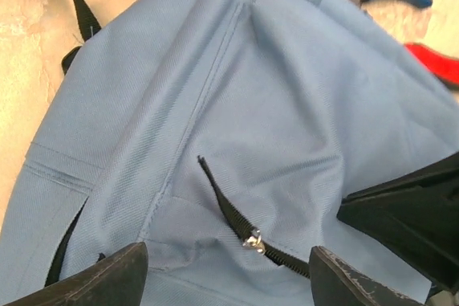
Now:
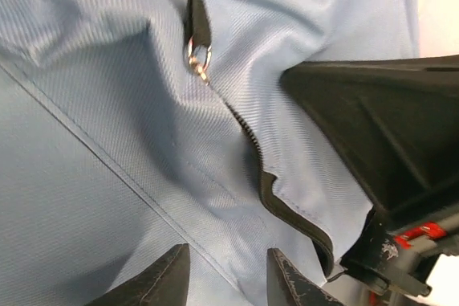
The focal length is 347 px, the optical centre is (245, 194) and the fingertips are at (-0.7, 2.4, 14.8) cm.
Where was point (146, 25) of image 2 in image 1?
[215, 240]
